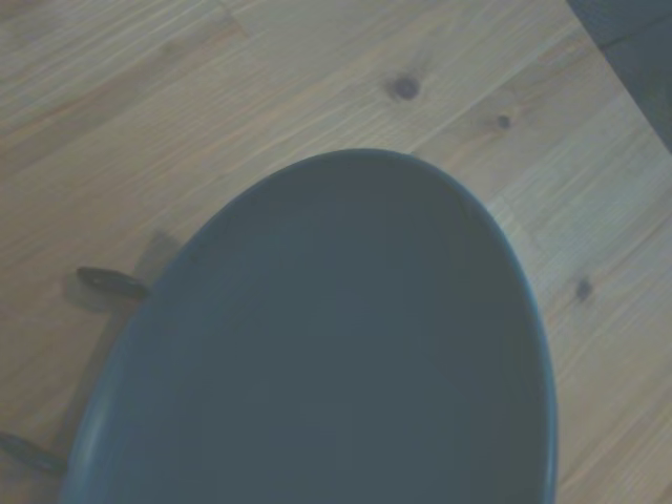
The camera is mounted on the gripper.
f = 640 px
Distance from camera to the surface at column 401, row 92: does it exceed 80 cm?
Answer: no
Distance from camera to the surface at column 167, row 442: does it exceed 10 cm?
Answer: yes
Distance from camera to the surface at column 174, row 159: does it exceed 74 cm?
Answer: no
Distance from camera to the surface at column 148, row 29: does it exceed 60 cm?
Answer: no
